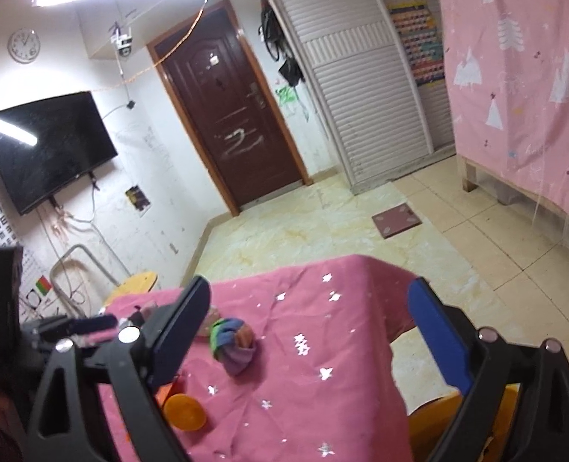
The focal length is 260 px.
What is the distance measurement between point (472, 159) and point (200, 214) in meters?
2.495

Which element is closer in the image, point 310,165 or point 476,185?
point 476,185

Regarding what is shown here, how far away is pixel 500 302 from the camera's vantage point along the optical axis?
2.539ft

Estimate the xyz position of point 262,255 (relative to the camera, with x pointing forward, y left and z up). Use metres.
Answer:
(1.940, 0.166, -0.178)

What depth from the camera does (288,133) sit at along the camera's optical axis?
7.742 feet

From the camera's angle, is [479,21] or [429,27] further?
[429,27]

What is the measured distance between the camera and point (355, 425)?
6.28 inches

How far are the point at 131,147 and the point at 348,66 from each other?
71.62 inches

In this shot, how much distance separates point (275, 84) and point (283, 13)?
2.665ft

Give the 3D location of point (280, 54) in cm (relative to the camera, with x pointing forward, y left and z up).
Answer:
(166.4, 6.2, 132.4)

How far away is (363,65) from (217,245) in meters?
1.943

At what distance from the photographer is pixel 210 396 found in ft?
0.769

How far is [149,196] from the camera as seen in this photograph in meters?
1.933

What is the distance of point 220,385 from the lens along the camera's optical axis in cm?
24.4

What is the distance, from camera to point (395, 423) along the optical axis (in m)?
0.182

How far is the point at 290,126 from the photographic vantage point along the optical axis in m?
2.345

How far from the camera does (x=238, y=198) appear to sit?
9.029ft

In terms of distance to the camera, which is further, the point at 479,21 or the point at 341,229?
the point at 341,229

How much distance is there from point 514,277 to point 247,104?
245.0 centimetres

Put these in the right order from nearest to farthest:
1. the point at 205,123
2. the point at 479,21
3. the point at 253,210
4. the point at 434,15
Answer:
1. the point at 479,21
2. the point at 434,15
3. the point at 205,123
4. the point at 253,210

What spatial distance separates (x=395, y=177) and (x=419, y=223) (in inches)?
25.73

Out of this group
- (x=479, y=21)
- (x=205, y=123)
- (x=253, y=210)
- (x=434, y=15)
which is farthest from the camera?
(x=253, y=210)

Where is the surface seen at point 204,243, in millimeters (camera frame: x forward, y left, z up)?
(2543, 795, -131)
